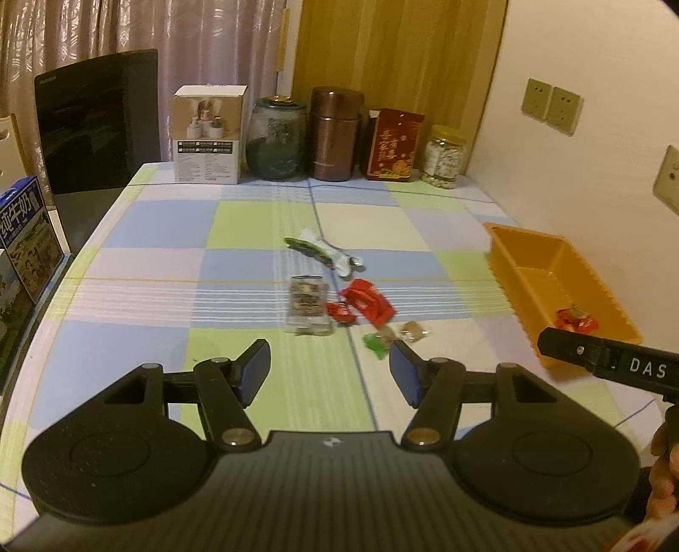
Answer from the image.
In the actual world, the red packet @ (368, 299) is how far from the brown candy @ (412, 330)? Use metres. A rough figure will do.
0.06 metres
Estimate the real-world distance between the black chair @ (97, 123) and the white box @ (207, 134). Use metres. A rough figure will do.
0.40 metres
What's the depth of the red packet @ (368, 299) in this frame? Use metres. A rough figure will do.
0.36 metres
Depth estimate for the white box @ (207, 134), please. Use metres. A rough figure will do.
0.52 metres
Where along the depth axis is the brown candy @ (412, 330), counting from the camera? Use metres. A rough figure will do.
0.35 metres
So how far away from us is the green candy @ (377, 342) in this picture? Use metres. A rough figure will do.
0.33 metres
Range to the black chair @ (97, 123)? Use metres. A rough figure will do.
0.59 metres
